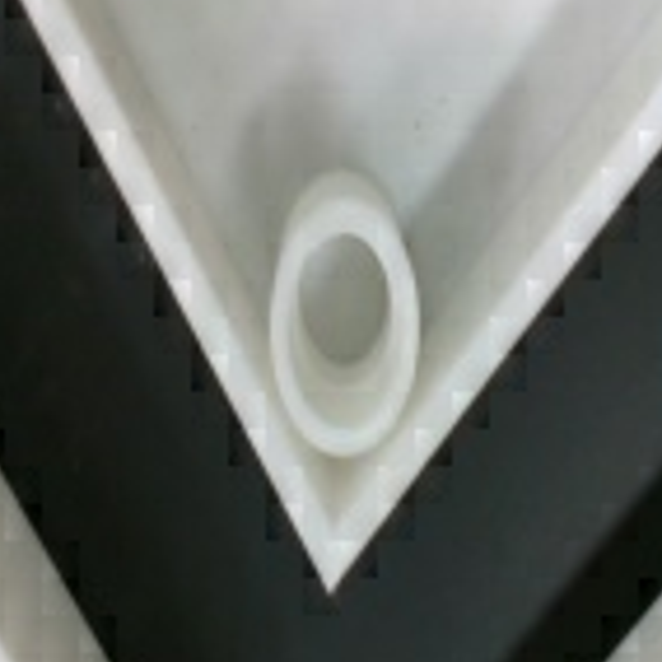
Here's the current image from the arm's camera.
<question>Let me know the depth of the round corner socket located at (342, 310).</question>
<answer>0.188 meters</answer>
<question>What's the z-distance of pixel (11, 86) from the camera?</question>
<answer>0.178 meters</answer>
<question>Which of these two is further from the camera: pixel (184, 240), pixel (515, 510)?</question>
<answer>pixel (515, 510)</answer>
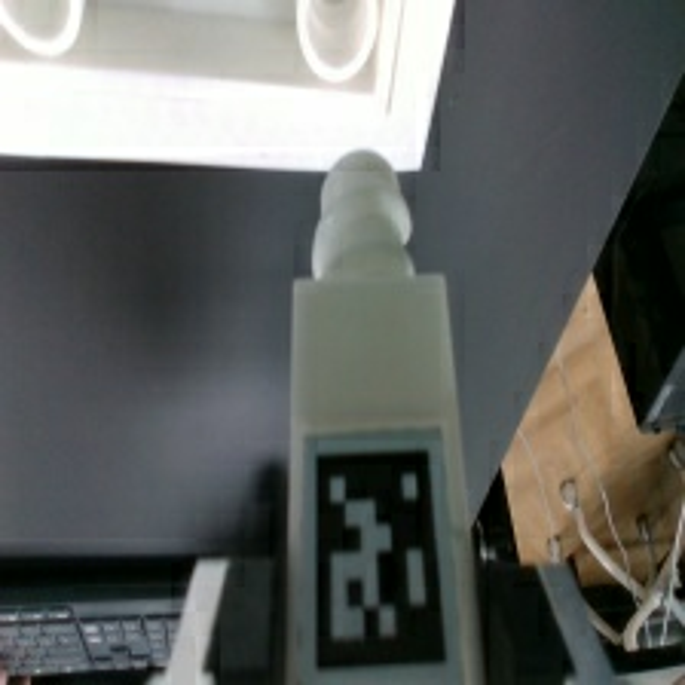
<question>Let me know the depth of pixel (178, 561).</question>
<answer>0.483 meters</answer>
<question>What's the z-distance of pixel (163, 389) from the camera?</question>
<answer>0.351 meters</answer>
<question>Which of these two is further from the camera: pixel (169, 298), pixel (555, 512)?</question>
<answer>pixel (555, 512)</answer>
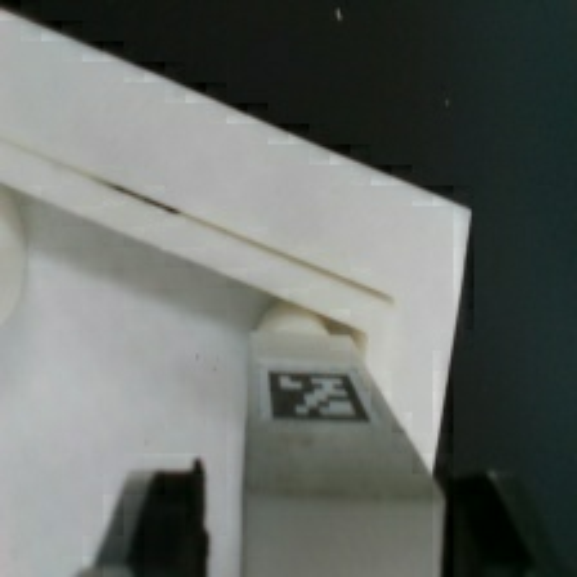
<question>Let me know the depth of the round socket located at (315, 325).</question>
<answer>0.131 meters</answer>
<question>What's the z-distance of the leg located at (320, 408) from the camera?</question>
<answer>0.082 meters</answer>
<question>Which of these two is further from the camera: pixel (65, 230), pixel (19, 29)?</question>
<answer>pixel (65, 230)</answer>
